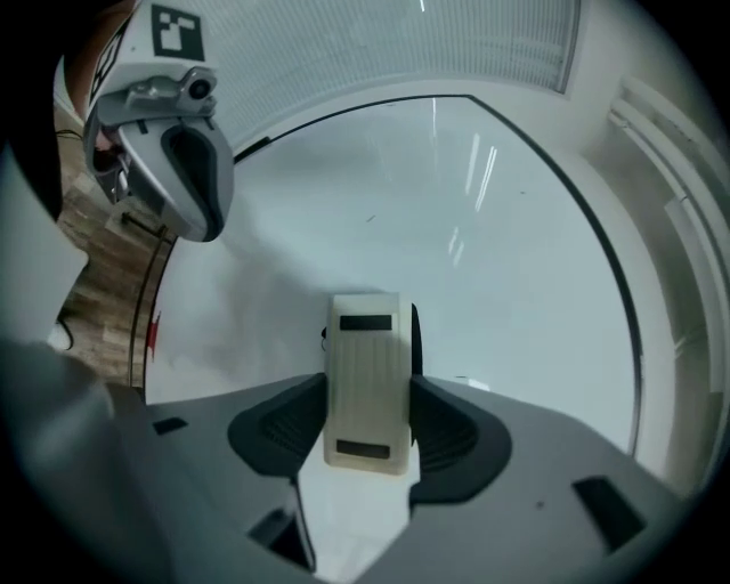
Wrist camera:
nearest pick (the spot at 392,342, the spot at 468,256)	the spot at 392,342
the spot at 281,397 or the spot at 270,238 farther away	the spot at 270,238
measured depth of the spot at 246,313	19.0 cm
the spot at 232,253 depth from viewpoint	23.9 cm
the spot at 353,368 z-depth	9.6 cm
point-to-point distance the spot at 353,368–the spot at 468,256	13.6 cm
